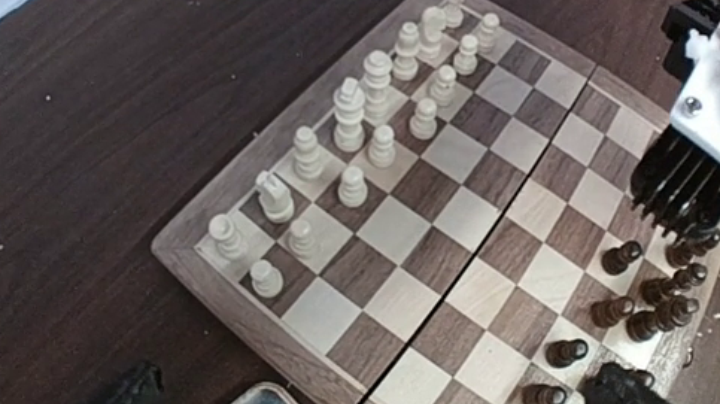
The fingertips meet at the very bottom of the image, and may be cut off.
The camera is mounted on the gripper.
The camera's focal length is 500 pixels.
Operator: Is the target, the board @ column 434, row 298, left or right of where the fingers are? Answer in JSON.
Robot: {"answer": "right"}
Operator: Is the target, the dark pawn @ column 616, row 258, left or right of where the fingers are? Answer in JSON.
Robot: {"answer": "right"}
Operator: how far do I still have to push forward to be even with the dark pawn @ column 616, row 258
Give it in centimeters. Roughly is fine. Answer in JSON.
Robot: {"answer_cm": 14}
